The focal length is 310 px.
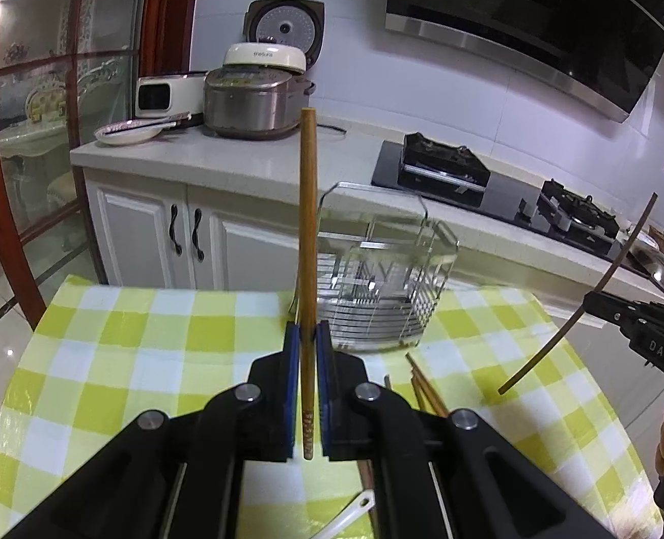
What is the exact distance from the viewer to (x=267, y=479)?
8.73 inches

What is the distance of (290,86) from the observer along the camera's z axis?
67.5 centimetres

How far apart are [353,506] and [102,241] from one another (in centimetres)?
92.4

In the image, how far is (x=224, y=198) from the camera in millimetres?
577

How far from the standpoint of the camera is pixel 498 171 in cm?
92.7

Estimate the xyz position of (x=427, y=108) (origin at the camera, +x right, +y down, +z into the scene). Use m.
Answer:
(0.323, -0.518, 0.897)

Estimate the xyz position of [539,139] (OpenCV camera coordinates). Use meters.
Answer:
(0.733, -0.435, 0.850)

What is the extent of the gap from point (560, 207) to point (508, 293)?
387 mm

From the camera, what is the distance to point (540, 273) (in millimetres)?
511

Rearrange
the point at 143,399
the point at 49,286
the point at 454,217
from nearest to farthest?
the point at 143,399 → the point at 454,217 → the point at 49,286

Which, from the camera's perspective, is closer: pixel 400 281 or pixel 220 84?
pixel 400 281

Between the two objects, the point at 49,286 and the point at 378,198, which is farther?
the point at 49,286

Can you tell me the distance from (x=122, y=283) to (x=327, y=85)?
3.048ft

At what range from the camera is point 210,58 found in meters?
0.916

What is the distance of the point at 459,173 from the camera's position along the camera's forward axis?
651 mm

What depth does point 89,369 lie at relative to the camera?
0.839 ft

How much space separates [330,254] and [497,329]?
1.056 ft

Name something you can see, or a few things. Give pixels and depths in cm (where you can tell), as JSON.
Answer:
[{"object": "upright chopstick", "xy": [308, 246]}, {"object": "rice cooker", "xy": [258, 93], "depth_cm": 63.5}]
